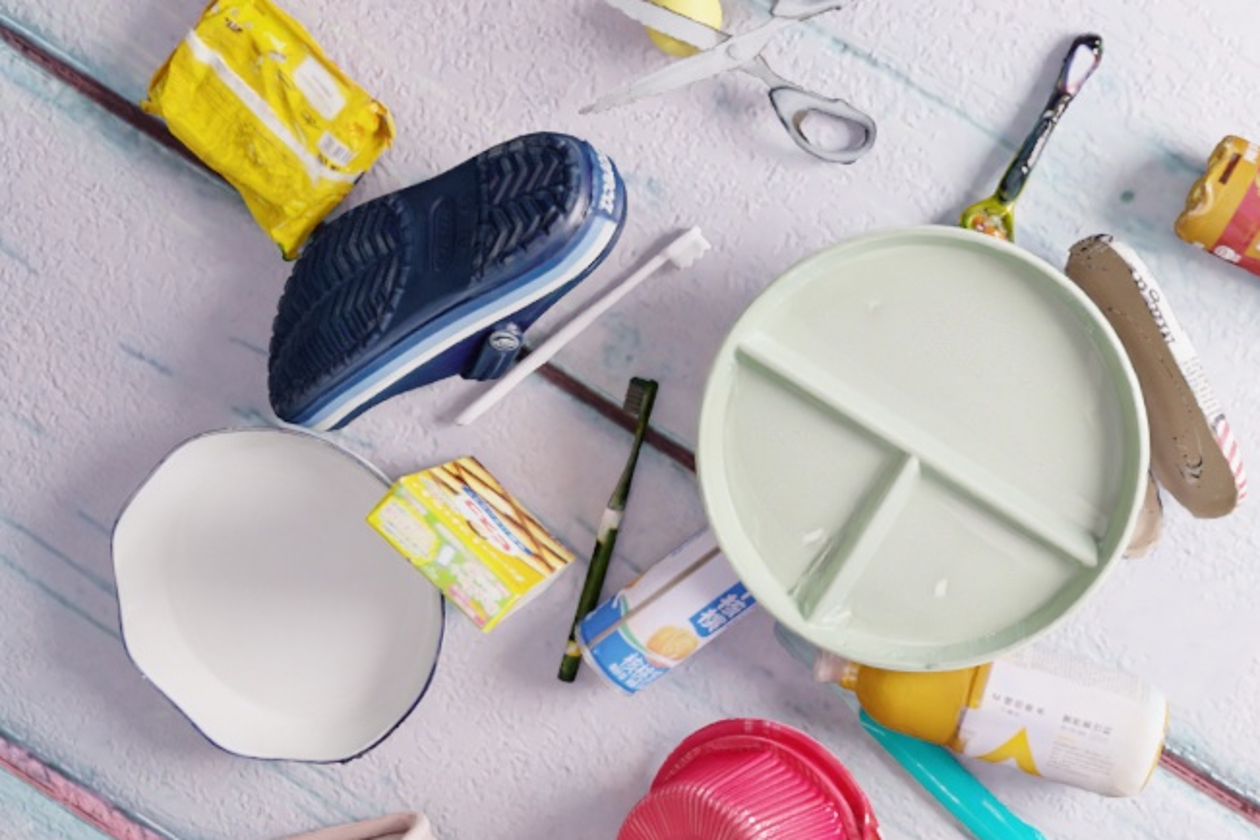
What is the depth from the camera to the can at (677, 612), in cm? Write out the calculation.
Edges: (593, 667), (730, 564)
Actual size across the line of sight ~ 9.6 cm
Size in pixels = sqrt((730 - 593)**2 + (667 - 564)**2) = 171 px
Focal length ~ 1780 px
Distance = focal length * actual size / size in pixels = 1780 * 9.6 / 171 = 99.9 cm
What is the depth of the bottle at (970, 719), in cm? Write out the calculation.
Edges: (821, 656), (1161, 750)
Actual size across the line of sight ~ 19.2 cm
Size in pixels = sqrt((1161 - 821)**2 + (750 - 656)**2) = 353 px
Distance = focal length * actual size / size in pixels = 1780 * 19.2 / 353 = 96.8 cm
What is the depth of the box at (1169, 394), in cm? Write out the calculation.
Edges: (1097, 234), (1214, 520)
Actual size across the line of sight ~ 16.0 cm
Size in pixels = sqrt((1214 - 1097)**2 + (520 - 234)**2) = 309 px
Distance = focal length * actual size / size in pixels = 1780 * 16.0 / 309 = 92.2 cm
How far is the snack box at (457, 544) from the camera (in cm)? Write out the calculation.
Edges: (404, 475), (530, 600)
Actual size across the line of sight ~ 9.7 cm
Size in pixels = sqrt((530 - 404)**2 + (600 - 475)**2) = 177 px
Distance = focal length * actual size / size in pixels = 1780 * 9.7 / 177 = 97.5 cm
